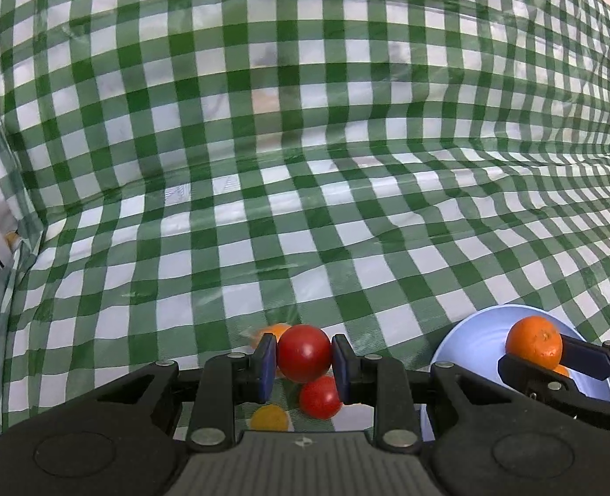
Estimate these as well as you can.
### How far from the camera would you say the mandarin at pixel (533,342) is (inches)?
5.5 in

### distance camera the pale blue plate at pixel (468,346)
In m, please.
0.233 m

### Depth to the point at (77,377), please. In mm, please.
207 mm

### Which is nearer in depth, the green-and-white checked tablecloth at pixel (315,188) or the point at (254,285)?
the point at (254,285)

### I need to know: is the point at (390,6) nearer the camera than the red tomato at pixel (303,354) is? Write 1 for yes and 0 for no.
0

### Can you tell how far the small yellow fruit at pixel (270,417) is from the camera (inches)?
7.7 in

